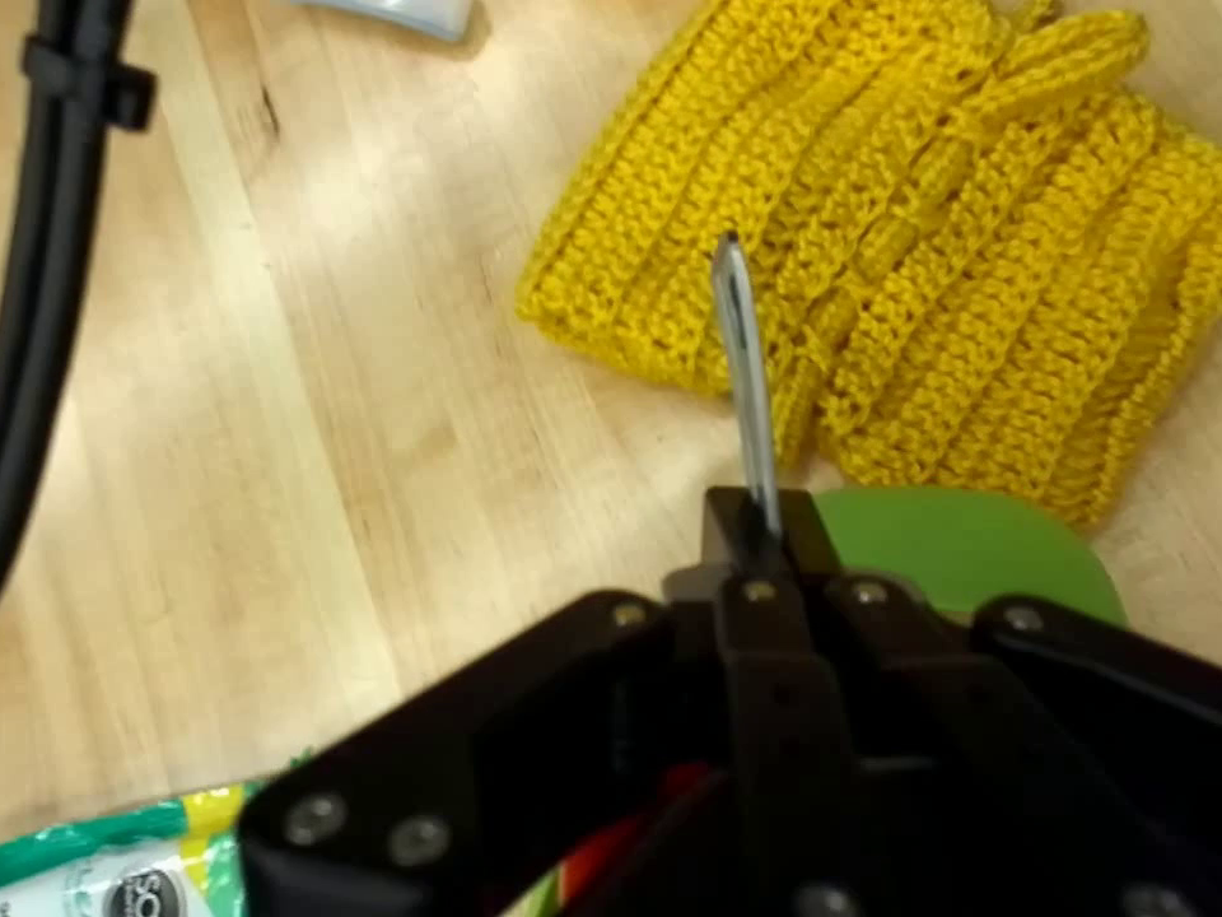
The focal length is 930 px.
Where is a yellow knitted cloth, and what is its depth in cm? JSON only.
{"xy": [1006, 237], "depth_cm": 29.1}
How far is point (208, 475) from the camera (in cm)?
37.9
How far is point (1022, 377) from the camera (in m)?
0.281
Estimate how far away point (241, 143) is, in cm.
39.9
